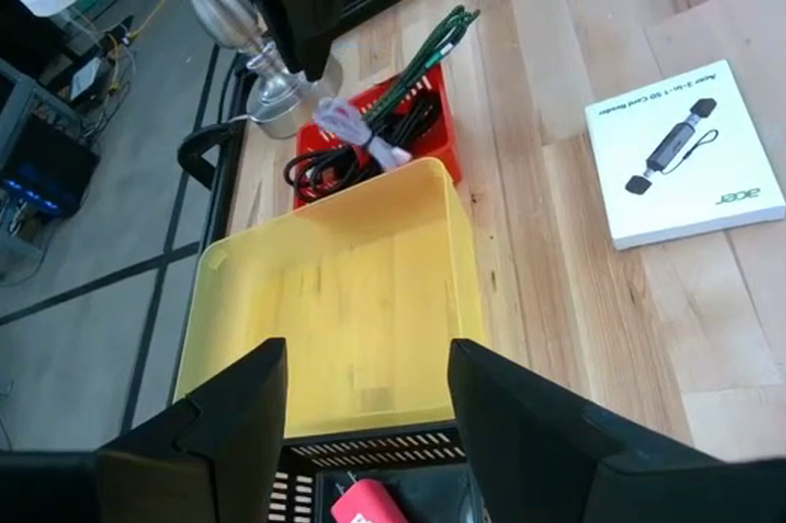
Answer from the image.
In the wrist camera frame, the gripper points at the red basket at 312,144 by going up.
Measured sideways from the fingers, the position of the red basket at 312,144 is 2.7 cm left.
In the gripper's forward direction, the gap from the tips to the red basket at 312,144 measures 41.4 cm.
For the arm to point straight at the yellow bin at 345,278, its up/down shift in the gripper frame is 9.9 cm down.
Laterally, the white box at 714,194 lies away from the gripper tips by 21.6 cm right.
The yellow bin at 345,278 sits 33.9 cm from the gripper's fingertips.
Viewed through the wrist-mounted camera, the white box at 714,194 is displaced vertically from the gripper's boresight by 0.4 cm up.
